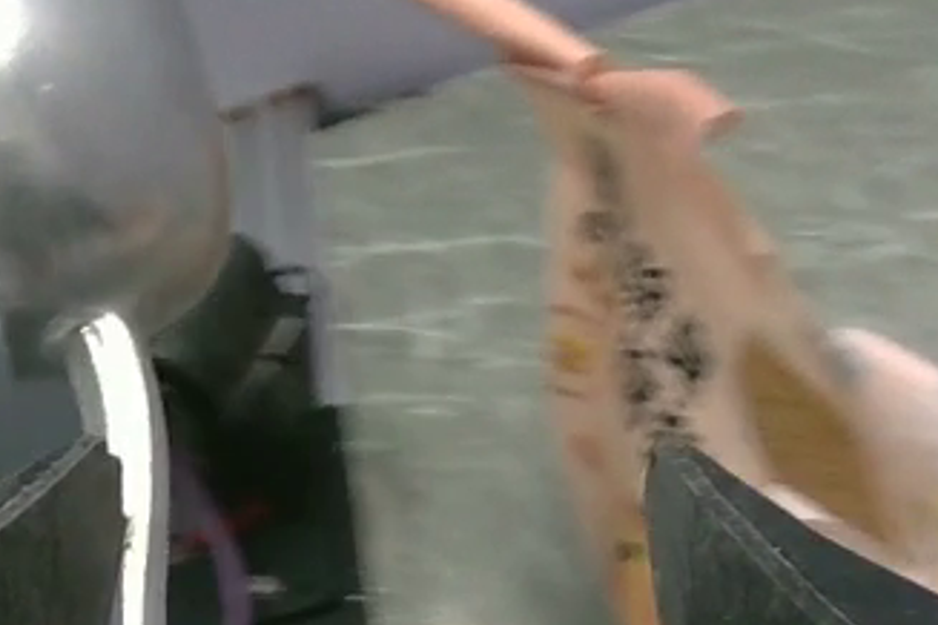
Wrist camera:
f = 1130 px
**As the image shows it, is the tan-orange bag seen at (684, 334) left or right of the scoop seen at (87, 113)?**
Right

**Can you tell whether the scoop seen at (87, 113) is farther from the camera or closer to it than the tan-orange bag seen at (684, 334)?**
Closer

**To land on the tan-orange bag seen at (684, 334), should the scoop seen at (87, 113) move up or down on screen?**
Down

